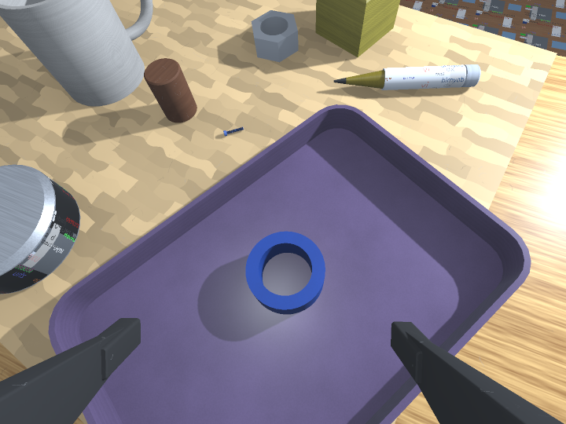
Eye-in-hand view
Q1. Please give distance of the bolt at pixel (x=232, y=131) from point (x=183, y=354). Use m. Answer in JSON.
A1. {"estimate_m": 0.17}

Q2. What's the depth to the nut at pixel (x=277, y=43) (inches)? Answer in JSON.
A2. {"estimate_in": 11}

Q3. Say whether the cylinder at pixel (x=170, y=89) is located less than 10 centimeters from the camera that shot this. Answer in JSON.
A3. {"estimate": false}

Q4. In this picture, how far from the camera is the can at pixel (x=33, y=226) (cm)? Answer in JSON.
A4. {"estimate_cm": 21}

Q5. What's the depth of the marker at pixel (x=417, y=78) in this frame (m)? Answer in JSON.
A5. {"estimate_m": 0.26}

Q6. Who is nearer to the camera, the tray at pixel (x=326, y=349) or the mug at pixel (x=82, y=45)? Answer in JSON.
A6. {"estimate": "tray"}

